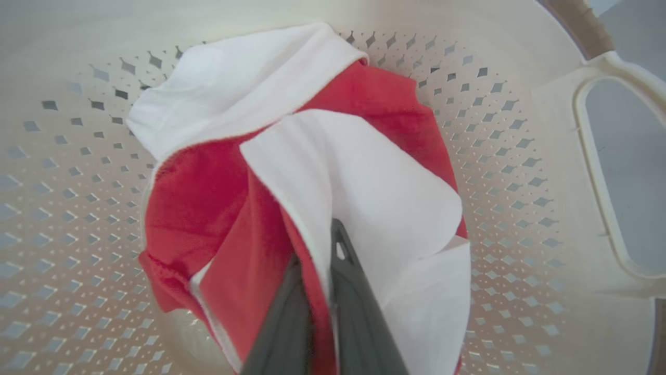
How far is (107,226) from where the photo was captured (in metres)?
0.203

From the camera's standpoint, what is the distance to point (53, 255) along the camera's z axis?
0.166 m

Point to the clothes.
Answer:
(374, 182)
